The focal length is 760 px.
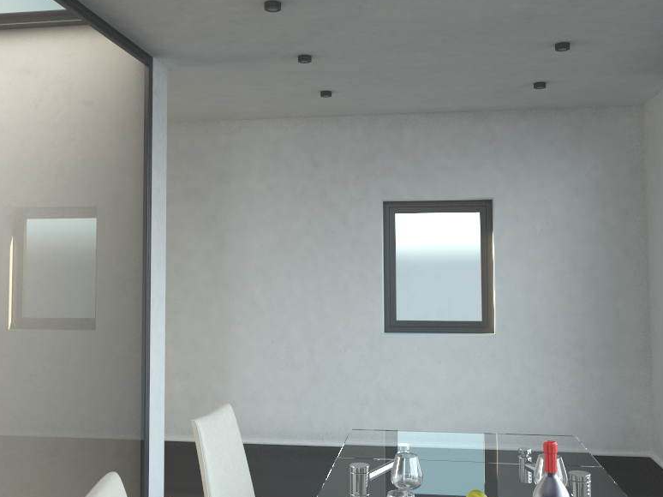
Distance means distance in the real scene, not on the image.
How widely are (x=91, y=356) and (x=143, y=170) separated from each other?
118 centimetres

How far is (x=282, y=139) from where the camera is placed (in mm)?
6358

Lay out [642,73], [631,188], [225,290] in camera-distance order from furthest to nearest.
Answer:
[225,290] > [631,188] > [642,73]

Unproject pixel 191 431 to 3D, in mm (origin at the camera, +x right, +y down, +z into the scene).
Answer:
(-1175, 1531, 6395)

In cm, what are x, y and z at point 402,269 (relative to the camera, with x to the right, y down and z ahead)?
(59, 17, 642)

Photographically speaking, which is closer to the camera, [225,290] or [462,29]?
[462,29]

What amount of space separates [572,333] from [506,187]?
4.12 ft

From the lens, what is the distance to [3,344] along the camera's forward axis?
2.92 m

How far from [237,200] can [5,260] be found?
3531mm

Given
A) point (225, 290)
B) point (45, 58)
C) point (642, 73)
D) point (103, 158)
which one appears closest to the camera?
point (45, 58)

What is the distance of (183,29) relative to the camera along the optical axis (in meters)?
3.96

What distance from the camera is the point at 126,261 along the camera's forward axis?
4.10 metres

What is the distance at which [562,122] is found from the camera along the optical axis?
19.9ft

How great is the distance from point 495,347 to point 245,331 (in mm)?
2038

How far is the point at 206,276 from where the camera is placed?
21.0 feet

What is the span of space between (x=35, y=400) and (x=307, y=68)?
8.65 feet

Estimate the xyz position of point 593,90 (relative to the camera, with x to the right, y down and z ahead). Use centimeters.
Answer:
(187, -113, 545)

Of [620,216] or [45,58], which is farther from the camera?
[620,216]

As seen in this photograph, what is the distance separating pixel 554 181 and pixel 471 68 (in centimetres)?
163

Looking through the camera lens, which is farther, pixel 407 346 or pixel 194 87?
pixel 407 346

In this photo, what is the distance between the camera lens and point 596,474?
262 centimetres

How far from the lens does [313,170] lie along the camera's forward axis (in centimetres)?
632

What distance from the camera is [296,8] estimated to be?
3656 mm
